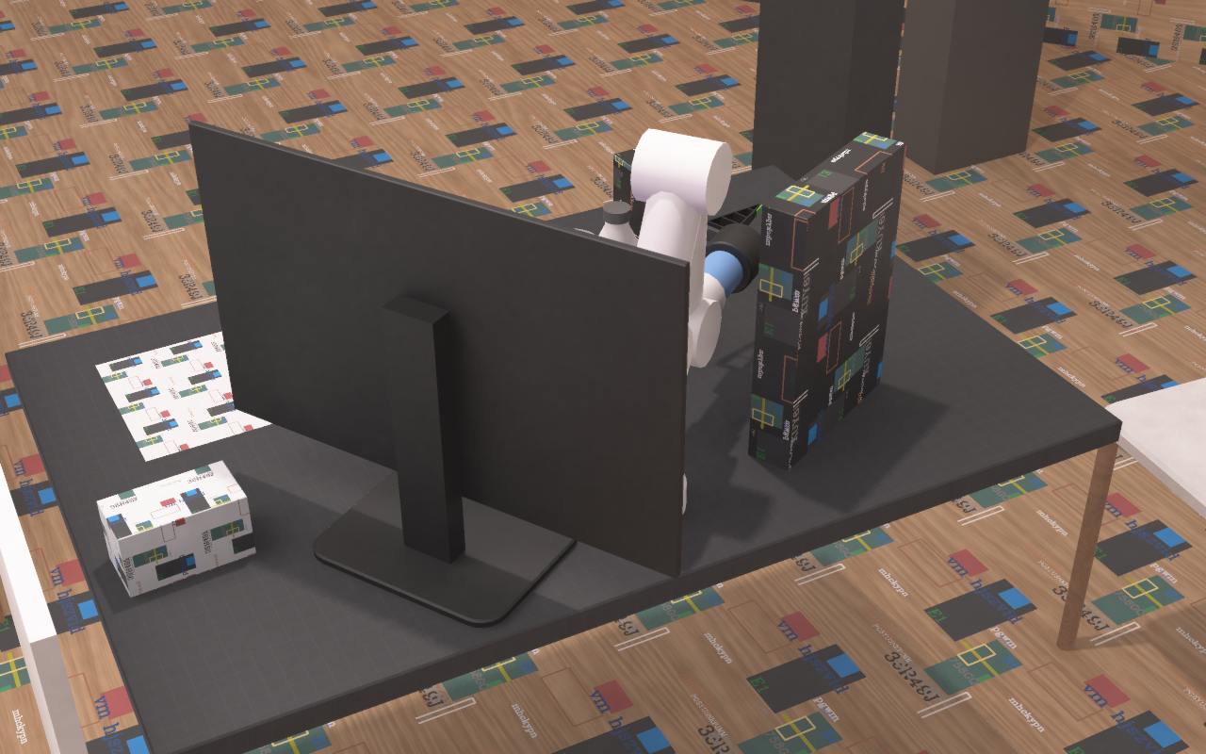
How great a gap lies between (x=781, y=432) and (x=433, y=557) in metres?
0.380

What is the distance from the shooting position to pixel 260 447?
1.687m

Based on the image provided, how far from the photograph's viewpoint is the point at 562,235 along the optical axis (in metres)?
1.270

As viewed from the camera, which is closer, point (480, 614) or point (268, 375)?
point (480, 614)

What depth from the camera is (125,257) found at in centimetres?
364.5

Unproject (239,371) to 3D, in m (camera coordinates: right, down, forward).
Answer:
(-0.363, -0.005, 1.582)

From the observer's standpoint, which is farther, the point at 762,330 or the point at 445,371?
the point at 762,330

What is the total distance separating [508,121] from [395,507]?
2.793 m

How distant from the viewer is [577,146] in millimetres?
4123

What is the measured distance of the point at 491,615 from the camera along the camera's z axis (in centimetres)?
145.2

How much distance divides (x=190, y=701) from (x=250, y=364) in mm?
351

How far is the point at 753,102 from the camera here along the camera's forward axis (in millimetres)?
4350

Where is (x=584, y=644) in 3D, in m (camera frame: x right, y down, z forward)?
(-0.030, 0.435, 2.580)

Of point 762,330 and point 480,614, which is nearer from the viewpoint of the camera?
point 480,614

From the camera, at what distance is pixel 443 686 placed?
2.502 m

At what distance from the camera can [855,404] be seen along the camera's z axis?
1.743 m

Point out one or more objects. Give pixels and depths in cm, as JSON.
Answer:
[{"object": "box", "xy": [176, 528], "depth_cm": 147.7}]

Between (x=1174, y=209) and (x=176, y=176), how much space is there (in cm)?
246.0
